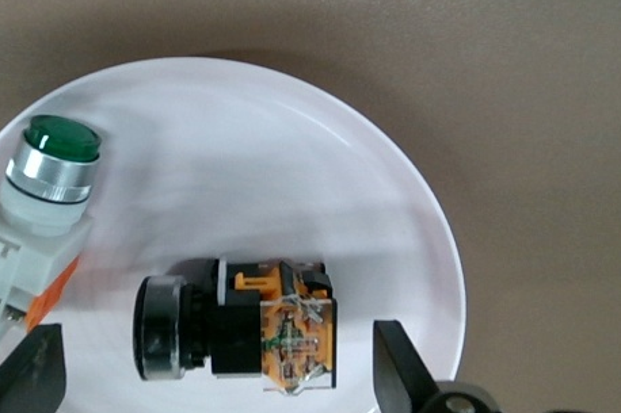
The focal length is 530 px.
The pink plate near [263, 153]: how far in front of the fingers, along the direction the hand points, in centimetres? 2.6cm
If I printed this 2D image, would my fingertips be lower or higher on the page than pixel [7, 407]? higher
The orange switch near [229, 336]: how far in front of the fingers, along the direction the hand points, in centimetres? 0.6cm
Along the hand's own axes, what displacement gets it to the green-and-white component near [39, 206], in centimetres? 5.5cm to the left, 3.9cm up, 0.4cm forward
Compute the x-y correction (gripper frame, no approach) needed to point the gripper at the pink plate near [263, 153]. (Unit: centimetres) 1.5cm to the right, 5.2cm up
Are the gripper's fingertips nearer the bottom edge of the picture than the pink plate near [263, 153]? yes
